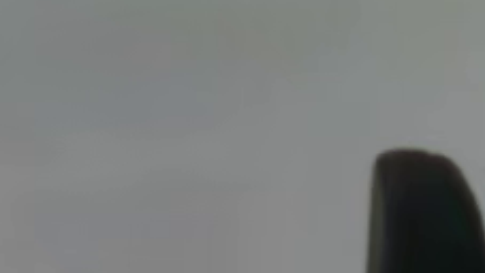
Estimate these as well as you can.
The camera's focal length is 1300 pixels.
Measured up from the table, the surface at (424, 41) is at 0 centimeters.
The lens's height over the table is 48 centimeters.
